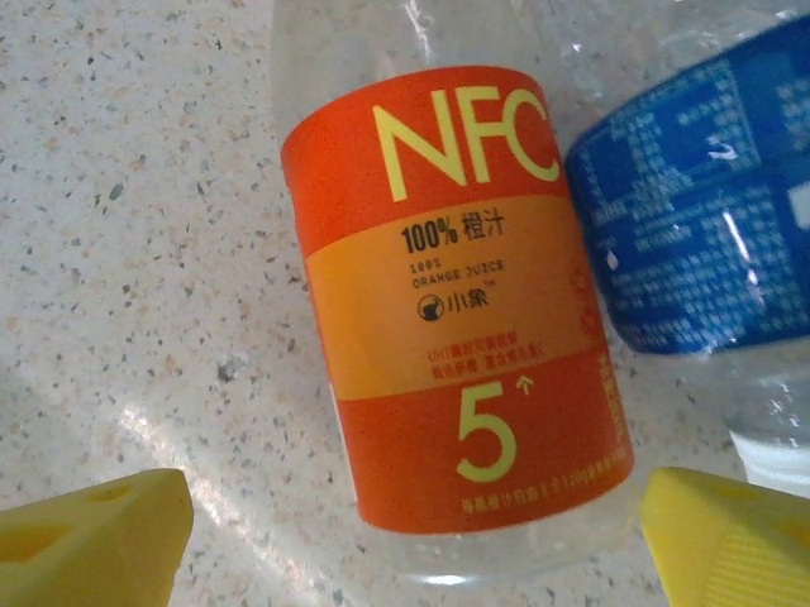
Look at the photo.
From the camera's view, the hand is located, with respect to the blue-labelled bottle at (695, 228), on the left.
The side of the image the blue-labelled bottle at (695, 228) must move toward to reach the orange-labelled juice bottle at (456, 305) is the left.
